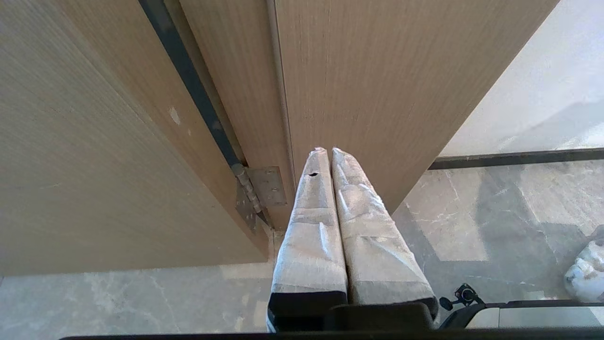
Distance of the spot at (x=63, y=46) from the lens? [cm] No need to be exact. 14 cm.
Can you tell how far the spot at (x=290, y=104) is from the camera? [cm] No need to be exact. About 27 cm from the camera.
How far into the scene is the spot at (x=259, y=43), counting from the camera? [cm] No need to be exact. Around 23 cm.
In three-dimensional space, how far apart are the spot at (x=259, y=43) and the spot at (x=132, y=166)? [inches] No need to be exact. 5 in
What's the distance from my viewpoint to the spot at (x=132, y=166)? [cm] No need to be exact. I'd estimate 24 cm.
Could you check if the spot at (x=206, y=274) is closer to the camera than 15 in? Nope
